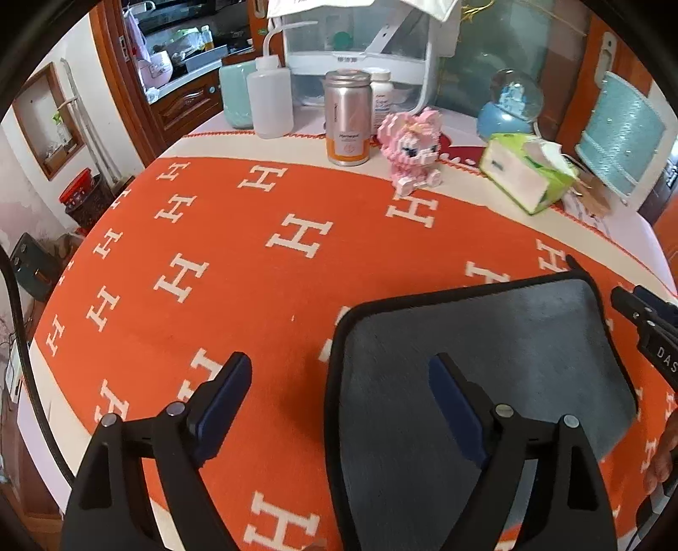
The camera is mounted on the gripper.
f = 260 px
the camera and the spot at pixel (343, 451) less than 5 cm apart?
nope

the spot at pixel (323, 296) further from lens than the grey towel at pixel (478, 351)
yep

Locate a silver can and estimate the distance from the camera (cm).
(347, 119), 23.6 cm

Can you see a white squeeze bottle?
yep

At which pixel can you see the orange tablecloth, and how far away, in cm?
(237, 271), 21.2 cm

